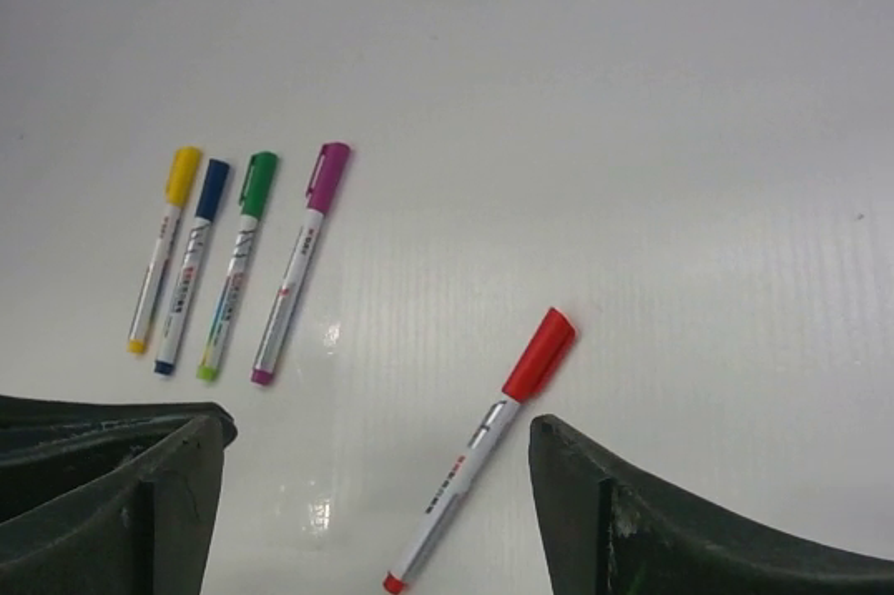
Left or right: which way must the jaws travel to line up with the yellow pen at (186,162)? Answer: left
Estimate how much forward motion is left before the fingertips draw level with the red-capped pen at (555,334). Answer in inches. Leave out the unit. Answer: 3.8
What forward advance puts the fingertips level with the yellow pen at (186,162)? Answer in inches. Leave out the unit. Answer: 11.4
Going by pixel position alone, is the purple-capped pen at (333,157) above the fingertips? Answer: Yes
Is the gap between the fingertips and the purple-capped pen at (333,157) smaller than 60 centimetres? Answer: Yes
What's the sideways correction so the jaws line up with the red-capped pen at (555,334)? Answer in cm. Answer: 7.5 right
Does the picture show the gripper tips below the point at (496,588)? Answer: No
